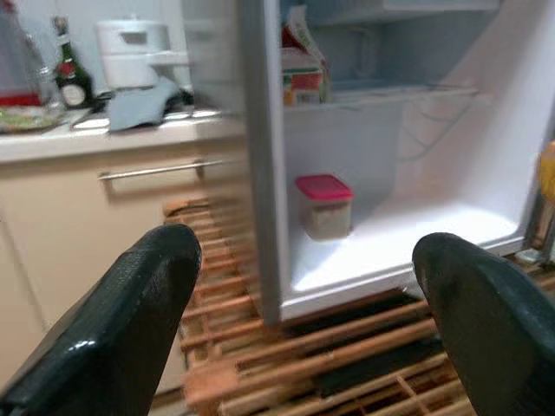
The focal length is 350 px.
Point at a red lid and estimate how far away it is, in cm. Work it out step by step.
Location: (324, 186)
Edges: (297, 187), (349, 187)
Span in pixels = 349 − 297 = 52 px
Real span ≈ 7.2 cm
Distance = focal length × real span / span in pixels = 350 × 7.2 / 52 = 48.5 cm
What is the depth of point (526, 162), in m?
0.463
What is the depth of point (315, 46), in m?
0.420
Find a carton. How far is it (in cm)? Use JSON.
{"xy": [301, 70], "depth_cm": 42.1}
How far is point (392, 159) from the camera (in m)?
0.596
